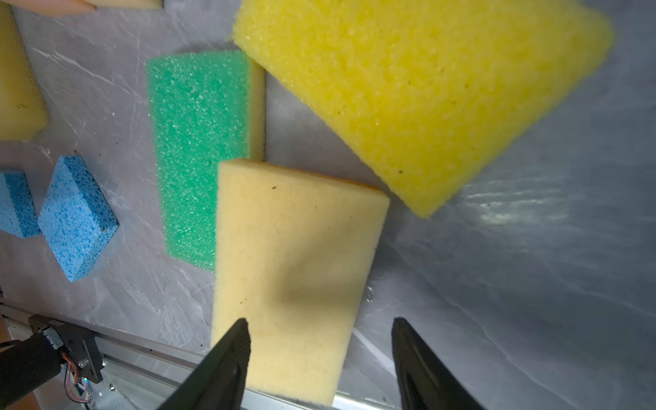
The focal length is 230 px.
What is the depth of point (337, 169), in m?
0.120
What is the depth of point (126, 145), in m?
0.187
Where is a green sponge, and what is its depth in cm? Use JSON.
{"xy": [206, 89], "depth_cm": 11.8}
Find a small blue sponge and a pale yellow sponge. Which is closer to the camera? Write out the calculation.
Small blue sponge: at (78, 224), depth ≈ 21.9 cm
Pale yellow sponge: at (299, 224), depth ≈ 10.0 cm
Compare the depths: 10.0 < 21.9
Closer to the camera: pale yellow sponge
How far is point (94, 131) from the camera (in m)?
0.201
